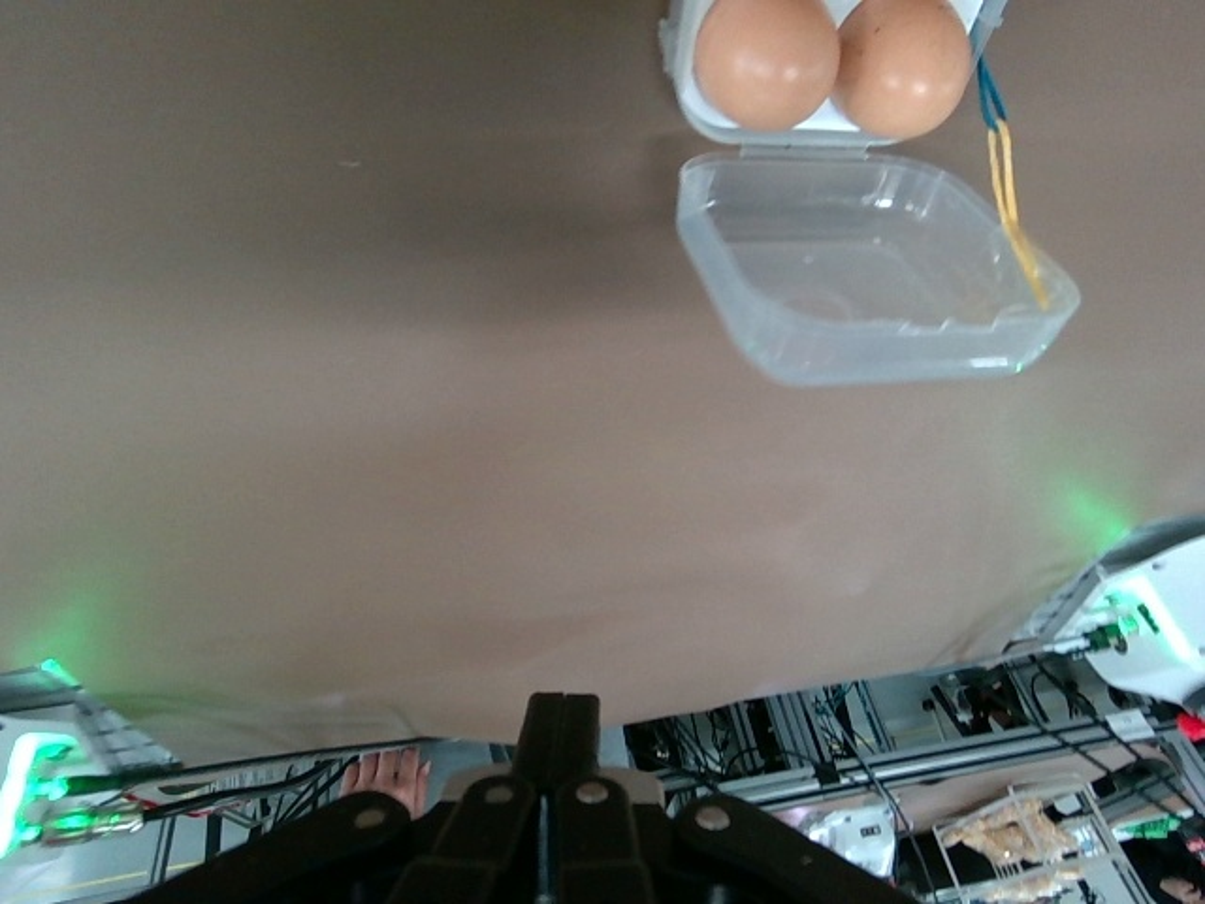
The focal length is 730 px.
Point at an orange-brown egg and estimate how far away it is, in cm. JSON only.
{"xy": [767, 55], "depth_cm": 21.2}
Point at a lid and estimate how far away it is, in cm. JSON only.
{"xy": [851, 264], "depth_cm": 26.6}
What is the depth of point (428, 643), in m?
0.551
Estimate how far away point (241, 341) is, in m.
0.312
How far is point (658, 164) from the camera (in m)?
0.287
